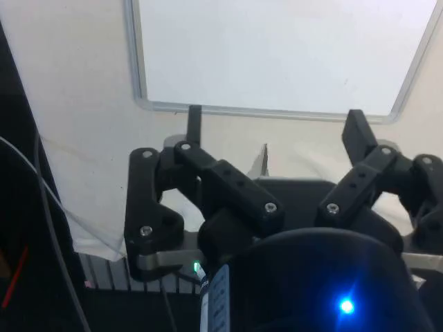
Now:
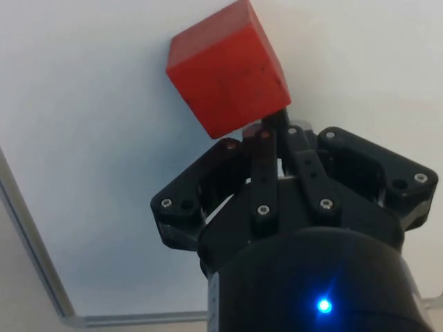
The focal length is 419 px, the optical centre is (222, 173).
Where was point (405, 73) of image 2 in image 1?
out of view
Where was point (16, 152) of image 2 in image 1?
out of view
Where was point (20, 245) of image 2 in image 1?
[120, 29]
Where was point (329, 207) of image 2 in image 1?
moved
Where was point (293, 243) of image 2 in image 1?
on the gripper
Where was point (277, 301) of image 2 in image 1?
on the gripper
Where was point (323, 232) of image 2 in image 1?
on the gripper
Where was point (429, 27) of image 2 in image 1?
out of view
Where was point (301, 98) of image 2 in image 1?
out of view
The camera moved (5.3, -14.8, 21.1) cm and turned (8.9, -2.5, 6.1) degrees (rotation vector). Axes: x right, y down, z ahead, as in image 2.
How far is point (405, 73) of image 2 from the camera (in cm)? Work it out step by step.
Same point in image 1: out of view, so can't triangulate
Depth by eye ≈ 26.7 cm
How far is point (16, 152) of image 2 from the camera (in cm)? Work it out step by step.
Same point in image 1: out of view, so can't triangulate
Depth by eye ≈ 30.5 cm
